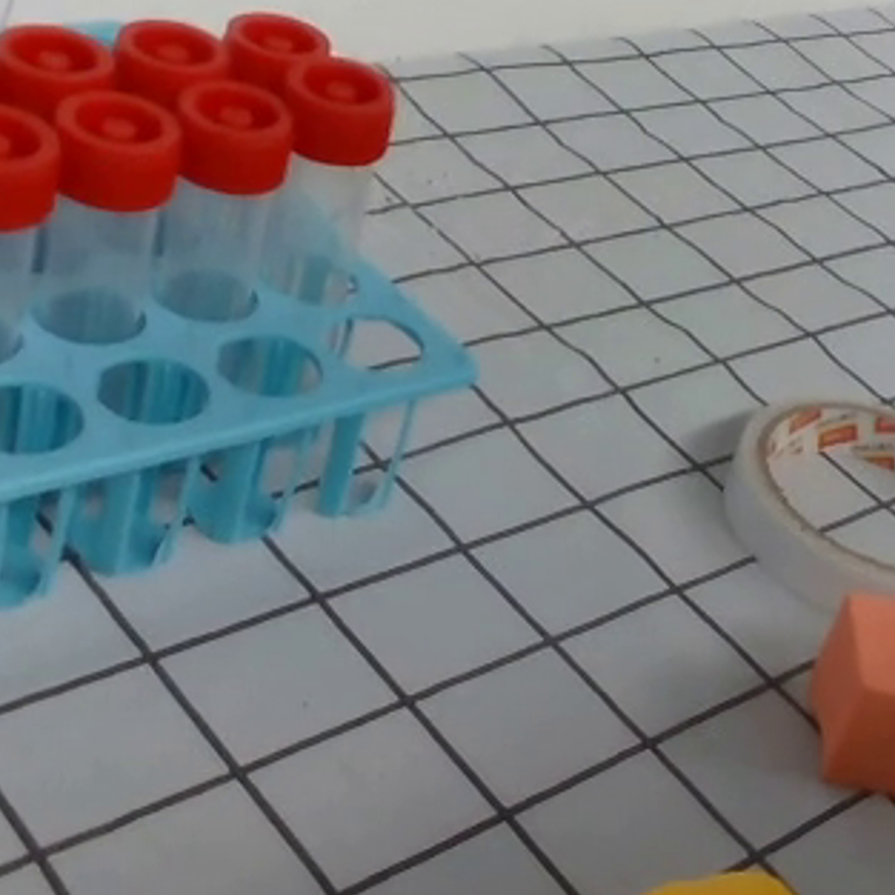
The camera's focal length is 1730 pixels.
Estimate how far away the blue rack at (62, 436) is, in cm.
44.3
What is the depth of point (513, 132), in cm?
72.9
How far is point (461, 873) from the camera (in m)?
0.405
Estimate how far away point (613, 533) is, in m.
0.524
